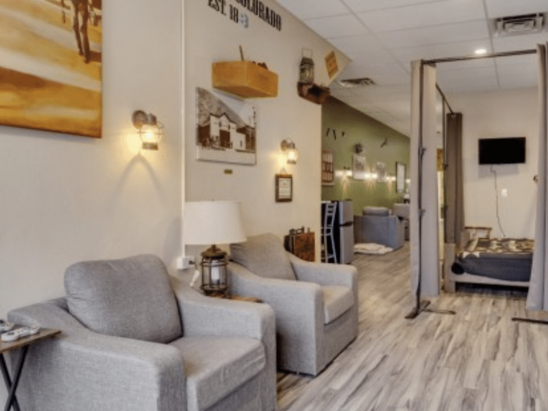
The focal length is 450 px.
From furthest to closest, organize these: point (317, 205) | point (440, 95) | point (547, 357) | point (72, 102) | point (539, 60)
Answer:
point (440, 95) → point (317, 205) → point (539, 60) → point (547, 357) → point (72, 102)

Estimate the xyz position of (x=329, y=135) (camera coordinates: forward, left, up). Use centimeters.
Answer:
(785, -100, 124)

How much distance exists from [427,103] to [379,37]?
1026 millimetres

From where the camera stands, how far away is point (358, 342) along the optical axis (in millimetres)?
3685

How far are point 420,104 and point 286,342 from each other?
2675mm

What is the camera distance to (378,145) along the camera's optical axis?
10.6 m

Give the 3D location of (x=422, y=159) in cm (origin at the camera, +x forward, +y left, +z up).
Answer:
(435, -150, 46)

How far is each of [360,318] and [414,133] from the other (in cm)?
192

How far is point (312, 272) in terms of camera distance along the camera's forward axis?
3.83 meters

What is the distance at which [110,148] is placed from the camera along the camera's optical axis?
266 centimetres

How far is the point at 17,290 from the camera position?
2.26 m

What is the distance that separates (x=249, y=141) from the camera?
3.84 m

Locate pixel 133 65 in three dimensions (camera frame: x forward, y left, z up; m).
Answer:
(2.79, 0.82, 0.83)

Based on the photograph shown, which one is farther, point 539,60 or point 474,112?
point 474,112

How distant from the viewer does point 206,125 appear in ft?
11.0

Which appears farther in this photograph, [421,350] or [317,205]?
[317,205]

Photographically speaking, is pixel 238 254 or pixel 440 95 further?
pixel 440 95

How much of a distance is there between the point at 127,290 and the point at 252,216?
164cm

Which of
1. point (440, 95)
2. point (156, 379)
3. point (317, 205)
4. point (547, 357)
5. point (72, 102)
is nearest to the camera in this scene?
point (156, 379)

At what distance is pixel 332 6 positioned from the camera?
13.5 ft

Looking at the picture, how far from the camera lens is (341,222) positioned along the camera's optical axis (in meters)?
7.29

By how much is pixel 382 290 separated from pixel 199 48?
3.70m

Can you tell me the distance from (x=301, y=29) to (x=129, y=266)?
3172 mm
